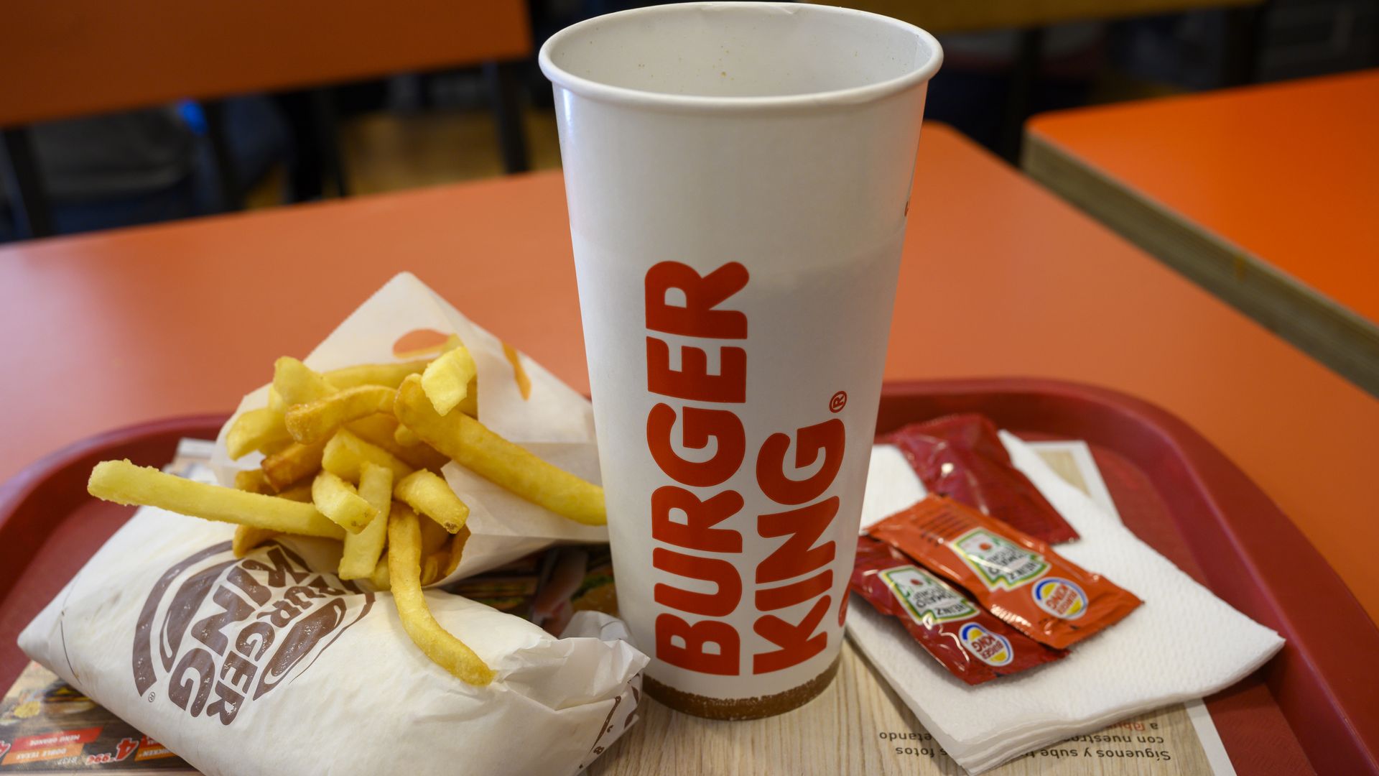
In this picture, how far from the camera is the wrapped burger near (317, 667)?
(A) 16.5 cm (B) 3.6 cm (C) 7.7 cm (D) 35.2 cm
D
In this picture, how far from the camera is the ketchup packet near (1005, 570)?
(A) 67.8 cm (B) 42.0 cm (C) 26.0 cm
B
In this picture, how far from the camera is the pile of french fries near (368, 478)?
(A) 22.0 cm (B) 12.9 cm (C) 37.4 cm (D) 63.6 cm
C
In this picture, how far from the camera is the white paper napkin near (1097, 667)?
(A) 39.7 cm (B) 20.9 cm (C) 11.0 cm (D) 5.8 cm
A
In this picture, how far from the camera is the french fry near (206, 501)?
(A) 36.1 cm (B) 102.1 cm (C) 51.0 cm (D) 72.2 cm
A
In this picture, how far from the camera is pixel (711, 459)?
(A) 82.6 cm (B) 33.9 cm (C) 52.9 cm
B
